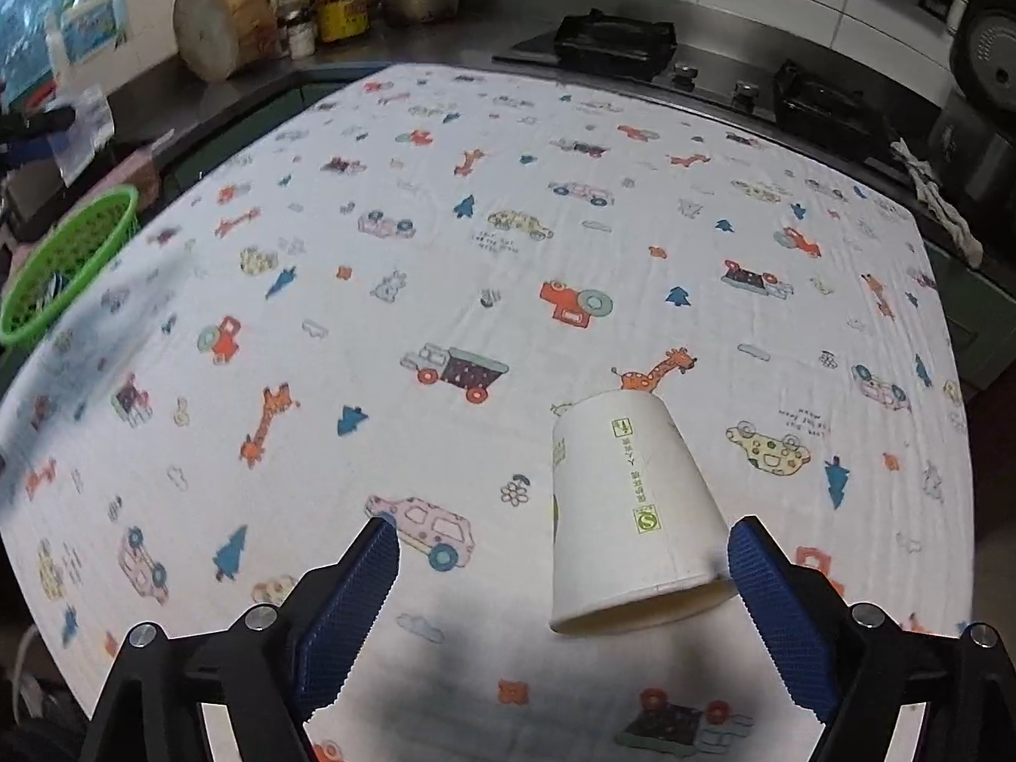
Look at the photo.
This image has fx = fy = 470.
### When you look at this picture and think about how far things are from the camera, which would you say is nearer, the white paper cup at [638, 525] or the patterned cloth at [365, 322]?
the white paper cup

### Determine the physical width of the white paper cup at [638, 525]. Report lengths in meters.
0.059m

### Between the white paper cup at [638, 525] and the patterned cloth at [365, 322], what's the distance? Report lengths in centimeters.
20.6cm

